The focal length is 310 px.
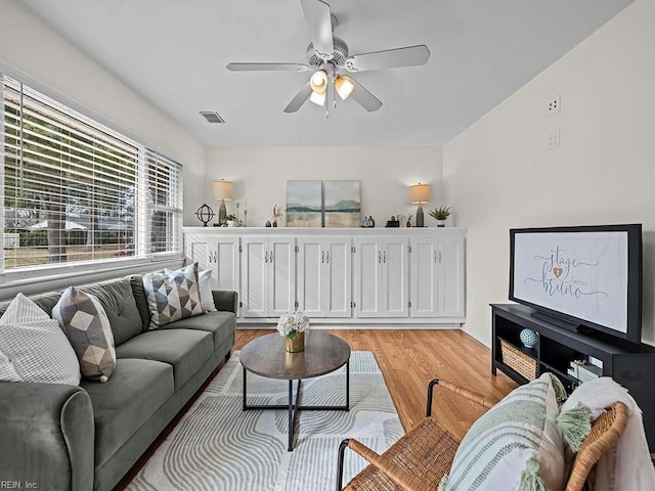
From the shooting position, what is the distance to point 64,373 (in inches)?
53.7

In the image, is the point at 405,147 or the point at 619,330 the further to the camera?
the point at 405,147

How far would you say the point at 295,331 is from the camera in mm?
2072

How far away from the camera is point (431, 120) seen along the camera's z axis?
350cm

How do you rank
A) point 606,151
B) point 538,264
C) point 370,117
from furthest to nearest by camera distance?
point 370,117 → point 538,264 → point 606,151

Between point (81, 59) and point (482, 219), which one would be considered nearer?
point (81, 59)

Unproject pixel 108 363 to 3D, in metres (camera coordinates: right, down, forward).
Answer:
(-1.11, 0.60, 1.60)

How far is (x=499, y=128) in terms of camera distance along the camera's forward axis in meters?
3.09

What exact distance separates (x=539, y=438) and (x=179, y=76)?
10.1 ft

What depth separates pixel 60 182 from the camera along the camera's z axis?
2.14 m

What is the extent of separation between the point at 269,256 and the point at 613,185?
326cm

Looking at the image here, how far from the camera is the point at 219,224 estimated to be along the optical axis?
14.0ft

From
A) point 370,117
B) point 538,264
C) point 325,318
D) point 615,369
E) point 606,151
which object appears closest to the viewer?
point 615,369

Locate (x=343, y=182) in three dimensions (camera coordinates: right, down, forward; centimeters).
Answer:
(22, -89, 444)

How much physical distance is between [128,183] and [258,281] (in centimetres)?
178

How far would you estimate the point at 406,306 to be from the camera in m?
4.01

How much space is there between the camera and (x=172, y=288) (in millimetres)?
2609

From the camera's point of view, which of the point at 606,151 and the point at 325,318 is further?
the point at 325,318

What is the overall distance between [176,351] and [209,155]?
3252 millimetres

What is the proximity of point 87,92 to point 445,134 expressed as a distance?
3.68 meters

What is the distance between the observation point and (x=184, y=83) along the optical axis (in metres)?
2.67

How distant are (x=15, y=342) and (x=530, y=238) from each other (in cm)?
312

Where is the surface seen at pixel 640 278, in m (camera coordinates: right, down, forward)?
(1.62, 0.17, 1.63)
